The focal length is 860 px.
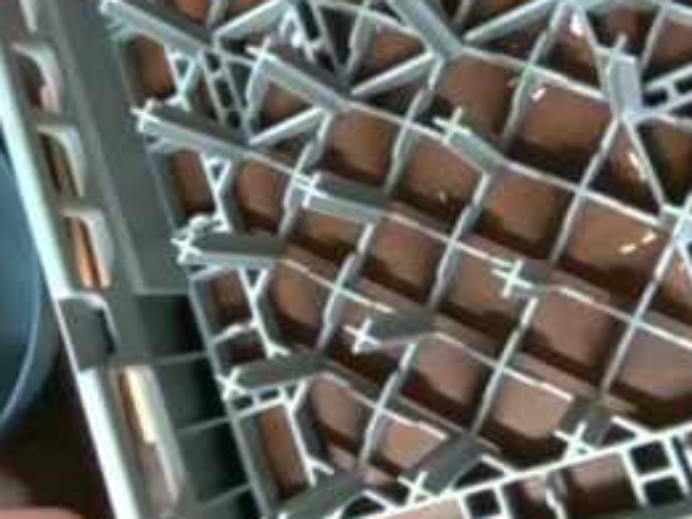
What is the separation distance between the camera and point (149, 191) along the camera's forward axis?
1.310 ft

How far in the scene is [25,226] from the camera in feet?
1.46

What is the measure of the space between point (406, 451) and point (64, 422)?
0.18 meters

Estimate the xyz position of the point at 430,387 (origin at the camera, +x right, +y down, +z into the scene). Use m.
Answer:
(0.035, 0.055, 0.369)

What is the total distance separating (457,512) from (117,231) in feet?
0.61

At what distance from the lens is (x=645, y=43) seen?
13.17 inches

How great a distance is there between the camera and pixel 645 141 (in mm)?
340

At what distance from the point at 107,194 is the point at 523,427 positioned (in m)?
0.20

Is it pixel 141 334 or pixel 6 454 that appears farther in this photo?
pixel 6 454

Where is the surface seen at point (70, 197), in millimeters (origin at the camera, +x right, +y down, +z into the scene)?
(-114, -26, 347)

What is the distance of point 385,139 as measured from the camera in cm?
37.6

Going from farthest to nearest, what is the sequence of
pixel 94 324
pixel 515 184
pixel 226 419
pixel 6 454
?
1. pixel 6 454
2. pixel 226 419
3. pixel 515 184
4. pixel 94 324

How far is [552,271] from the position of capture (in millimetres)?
349

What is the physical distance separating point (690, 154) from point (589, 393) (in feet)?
0.32

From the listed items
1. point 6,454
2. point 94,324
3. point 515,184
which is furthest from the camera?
point 6,454

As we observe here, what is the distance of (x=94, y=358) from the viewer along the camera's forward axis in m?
0.33

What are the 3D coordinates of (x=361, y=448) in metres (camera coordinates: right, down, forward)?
(0.006, 0.082, 0.375)

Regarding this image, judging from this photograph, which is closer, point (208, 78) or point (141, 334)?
point (141, 334)

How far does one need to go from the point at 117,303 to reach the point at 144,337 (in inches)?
0.78

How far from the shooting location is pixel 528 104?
35.5cm

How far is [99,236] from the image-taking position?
354mm

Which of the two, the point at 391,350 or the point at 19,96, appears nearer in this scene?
the point at 19,96

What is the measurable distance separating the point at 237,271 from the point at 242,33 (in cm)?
11.1
